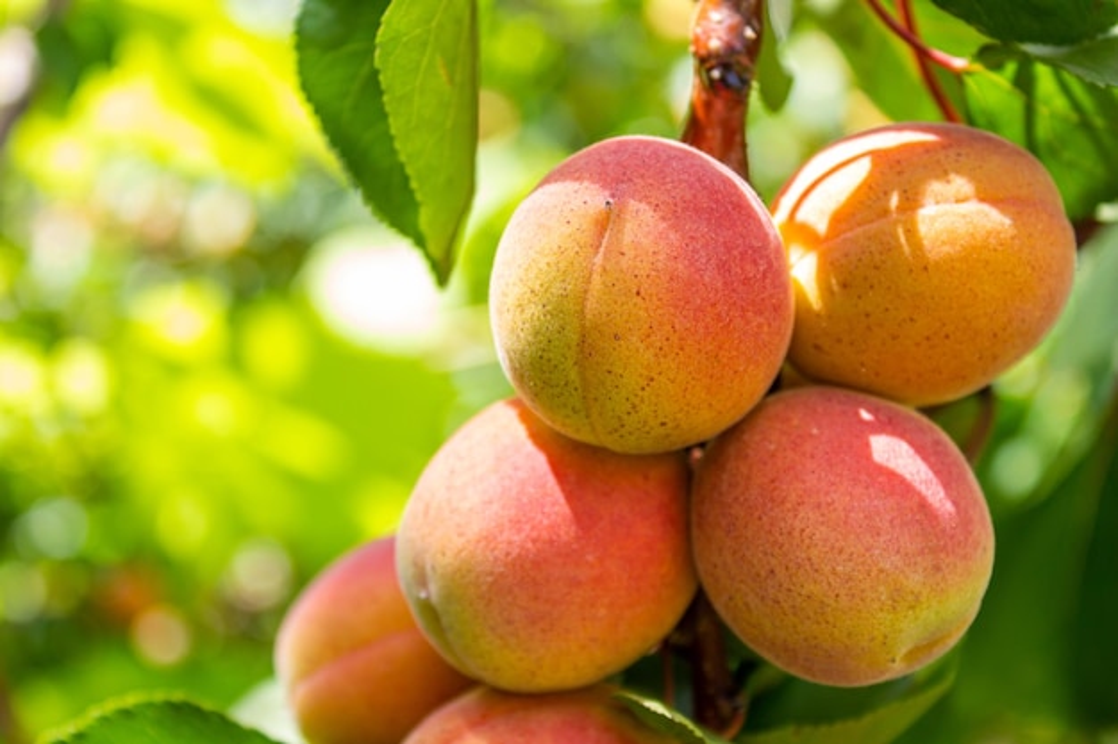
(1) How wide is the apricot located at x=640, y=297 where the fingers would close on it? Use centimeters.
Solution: About 4.7cm.
